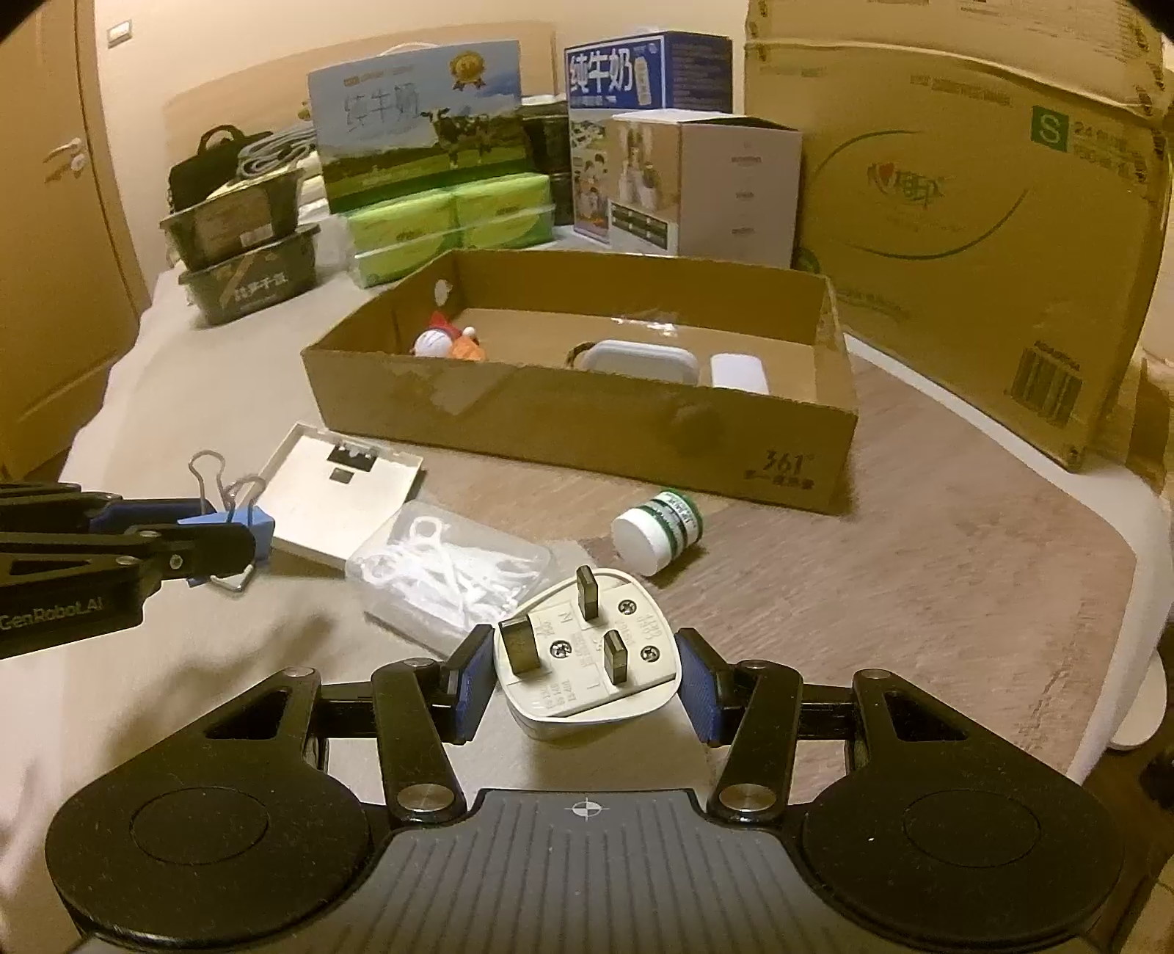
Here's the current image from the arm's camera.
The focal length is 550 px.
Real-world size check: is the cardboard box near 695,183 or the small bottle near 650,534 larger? the cardboard box
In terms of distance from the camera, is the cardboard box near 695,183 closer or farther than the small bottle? farther
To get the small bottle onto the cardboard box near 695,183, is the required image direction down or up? up
